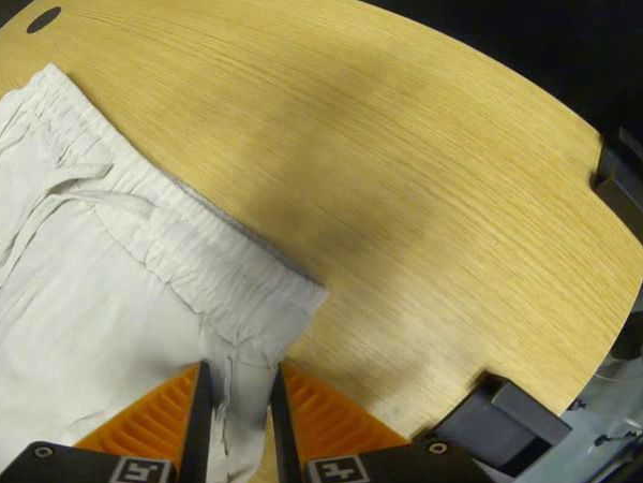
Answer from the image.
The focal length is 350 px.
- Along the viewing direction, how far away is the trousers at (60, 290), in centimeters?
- The depth is 14.5 cm.
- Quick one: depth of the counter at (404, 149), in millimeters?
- About 182 mm.
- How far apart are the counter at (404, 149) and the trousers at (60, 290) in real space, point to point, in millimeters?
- Around 210 mm, point to point.
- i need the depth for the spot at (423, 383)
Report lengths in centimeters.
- Roughly 15.3 cm.
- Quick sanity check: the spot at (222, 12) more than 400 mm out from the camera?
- no
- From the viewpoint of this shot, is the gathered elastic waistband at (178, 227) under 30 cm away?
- yes
